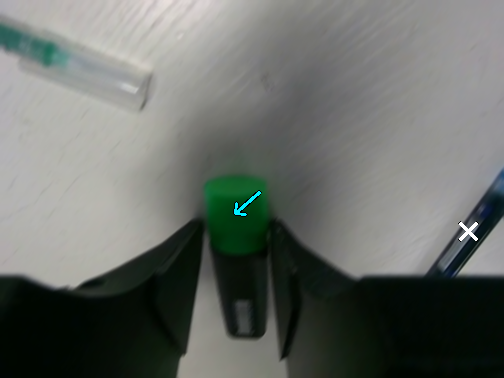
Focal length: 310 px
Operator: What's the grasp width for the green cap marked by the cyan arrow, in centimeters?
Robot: 2.7 cm
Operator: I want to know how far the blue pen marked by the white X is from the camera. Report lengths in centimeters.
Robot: 14.5 cm
